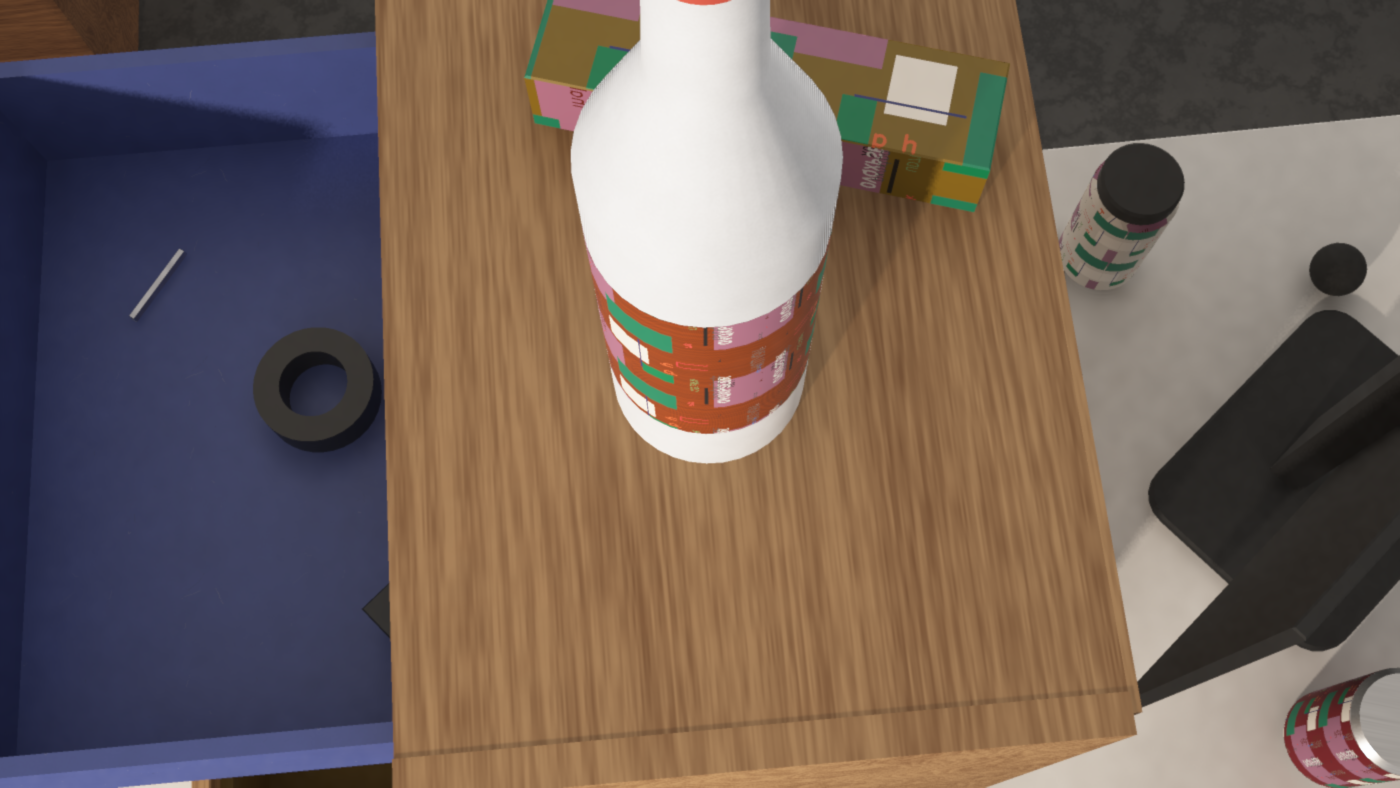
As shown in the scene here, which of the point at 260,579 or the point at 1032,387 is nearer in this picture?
the point at 1032,387

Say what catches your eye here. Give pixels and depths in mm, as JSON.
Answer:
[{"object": "jar", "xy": [1121, 215], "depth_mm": 1017}]

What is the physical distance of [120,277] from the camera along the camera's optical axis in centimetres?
73.5

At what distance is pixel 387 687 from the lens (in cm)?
67.2

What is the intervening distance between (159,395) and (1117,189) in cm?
63.5

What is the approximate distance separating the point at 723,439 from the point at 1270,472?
662 millimetres

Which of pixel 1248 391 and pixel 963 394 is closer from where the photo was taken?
pixel 963 394

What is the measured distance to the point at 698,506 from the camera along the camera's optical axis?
22.73 inches

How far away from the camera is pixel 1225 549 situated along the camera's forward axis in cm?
106.0

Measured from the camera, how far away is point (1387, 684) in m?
0.920

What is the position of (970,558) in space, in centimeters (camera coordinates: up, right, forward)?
(-6.3, 10.3, 57.0)

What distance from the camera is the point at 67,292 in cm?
73.3

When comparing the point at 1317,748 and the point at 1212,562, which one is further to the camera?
the point at 1212,562

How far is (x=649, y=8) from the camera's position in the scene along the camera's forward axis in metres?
0.334

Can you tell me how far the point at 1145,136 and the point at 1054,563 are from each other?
1.722 meters

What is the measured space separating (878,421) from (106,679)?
1.208 ft

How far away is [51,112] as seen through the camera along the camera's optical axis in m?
0.712

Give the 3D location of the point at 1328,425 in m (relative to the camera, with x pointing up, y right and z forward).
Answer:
(-0.021, 0.409, 0.974)
